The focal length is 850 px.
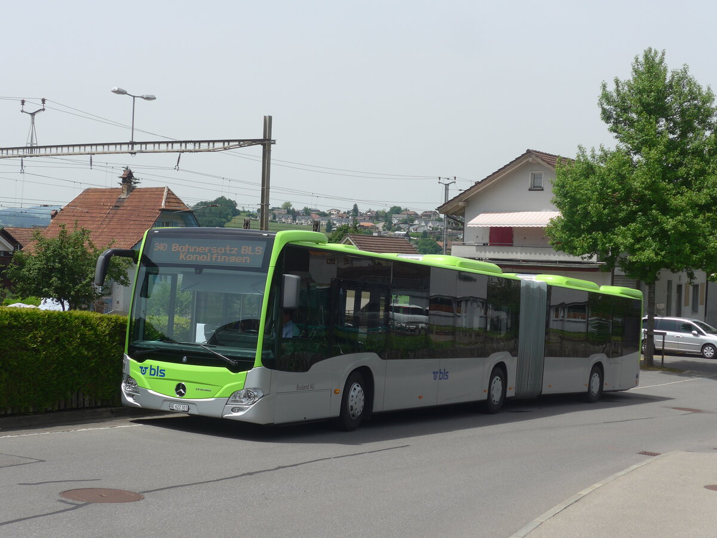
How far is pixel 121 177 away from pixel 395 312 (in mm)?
52551

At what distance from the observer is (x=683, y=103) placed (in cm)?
3206

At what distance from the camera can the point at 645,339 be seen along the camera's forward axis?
35812mm

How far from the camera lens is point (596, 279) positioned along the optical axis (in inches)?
1853

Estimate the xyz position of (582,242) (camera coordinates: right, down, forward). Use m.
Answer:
(8.62, -1.00, 32.78)

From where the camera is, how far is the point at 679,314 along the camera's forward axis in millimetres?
53562

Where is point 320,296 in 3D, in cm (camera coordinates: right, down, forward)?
(-55, 39, 1230)

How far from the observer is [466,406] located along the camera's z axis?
1877 centimetres

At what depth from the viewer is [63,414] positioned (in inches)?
484

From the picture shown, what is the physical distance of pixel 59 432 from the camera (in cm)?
1135

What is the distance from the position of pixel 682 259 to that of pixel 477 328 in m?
16.8

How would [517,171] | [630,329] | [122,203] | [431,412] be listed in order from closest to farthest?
[431,412] < [630,329] < [517,171] < [122,203]

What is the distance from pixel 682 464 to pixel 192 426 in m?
6.92

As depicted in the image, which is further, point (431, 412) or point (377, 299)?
point (431, 412)

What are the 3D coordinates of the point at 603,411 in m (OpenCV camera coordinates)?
(5.75, 3.34, 19.94)

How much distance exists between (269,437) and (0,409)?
12.0ft

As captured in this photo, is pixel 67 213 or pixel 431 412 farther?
pixel 67 213

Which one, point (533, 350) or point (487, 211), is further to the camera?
point (487, 211)

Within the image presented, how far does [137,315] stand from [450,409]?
27.9ft

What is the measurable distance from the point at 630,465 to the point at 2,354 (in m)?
8.71

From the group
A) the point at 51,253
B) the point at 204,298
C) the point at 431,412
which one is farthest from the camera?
the point at 51,253

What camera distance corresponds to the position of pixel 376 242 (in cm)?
6353

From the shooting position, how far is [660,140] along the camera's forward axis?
31.5m
